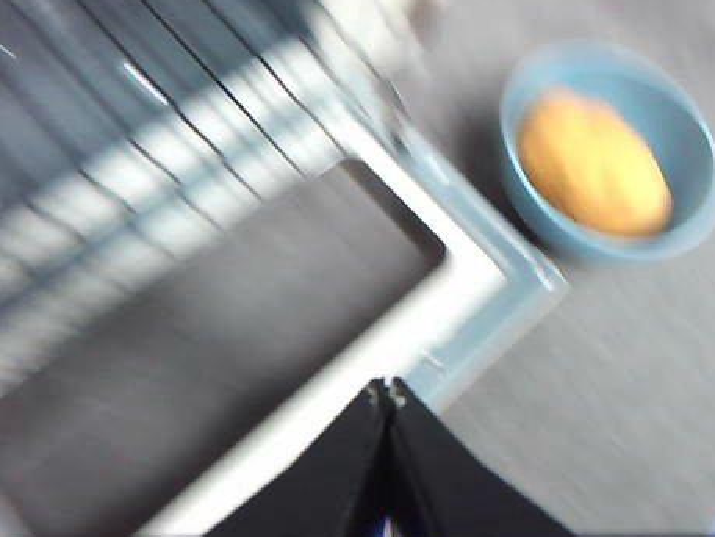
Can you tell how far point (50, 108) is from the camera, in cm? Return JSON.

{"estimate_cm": 36.7}

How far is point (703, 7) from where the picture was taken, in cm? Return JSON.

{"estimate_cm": 50.7}

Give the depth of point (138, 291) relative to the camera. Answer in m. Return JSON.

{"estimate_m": 0.362}

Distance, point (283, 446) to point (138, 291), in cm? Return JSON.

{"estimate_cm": 10.7}

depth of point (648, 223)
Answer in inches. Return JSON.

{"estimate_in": 15.0}

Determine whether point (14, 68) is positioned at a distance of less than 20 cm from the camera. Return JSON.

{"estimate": false}

